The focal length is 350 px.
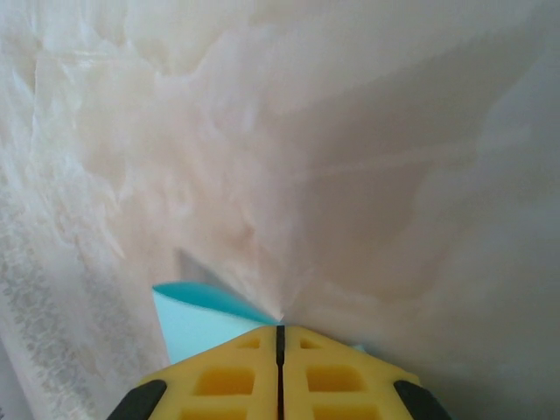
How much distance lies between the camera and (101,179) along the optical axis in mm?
142

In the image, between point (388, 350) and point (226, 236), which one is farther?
point (226, 236)

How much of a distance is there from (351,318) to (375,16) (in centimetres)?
6.0

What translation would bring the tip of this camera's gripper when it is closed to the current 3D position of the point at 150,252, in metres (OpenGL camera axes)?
(-0.051, 0.020, -0.039)

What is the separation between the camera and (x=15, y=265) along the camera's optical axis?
32.3 centimetres

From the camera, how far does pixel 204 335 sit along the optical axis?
4.43 inches

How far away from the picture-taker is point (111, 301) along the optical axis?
0.18m

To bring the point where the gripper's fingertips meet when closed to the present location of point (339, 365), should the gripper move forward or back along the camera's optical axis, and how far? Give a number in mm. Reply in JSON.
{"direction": "back", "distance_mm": 24}

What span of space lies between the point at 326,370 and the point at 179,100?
7.7 cm

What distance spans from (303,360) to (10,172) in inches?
10.08

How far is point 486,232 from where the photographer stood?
0.06m

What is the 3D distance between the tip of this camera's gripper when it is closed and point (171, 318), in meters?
0.04

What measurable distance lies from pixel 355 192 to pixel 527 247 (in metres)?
0.03

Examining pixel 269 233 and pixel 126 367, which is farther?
pixel 126 367

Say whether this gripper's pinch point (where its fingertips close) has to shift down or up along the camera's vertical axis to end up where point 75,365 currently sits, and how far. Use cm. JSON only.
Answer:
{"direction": "down", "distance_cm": 8.9}

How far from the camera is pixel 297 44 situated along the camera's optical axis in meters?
0.07

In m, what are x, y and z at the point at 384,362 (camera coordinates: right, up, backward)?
(0.021, -0.030, -0.069)

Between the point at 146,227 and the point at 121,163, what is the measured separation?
25 millimetres

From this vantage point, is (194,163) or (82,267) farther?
(82,267)

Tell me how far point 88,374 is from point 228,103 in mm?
267

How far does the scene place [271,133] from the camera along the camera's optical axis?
0.252 ft

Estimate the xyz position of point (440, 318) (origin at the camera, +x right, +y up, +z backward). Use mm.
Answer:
(30, -19, -64)

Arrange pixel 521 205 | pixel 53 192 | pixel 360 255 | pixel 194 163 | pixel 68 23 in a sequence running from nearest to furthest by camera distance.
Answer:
1. pixel 521 205
2. pixel 360 255
3. pixel 194 163
4. pixel 68 23
5. pixel 53 192

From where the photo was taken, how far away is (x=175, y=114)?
3.82 inches

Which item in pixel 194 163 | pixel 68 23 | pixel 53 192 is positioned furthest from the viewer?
pixel 53 192

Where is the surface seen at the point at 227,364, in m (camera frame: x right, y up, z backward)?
(-0.011, -0.031, -0.070)

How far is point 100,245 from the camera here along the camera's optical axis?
0.540 ft
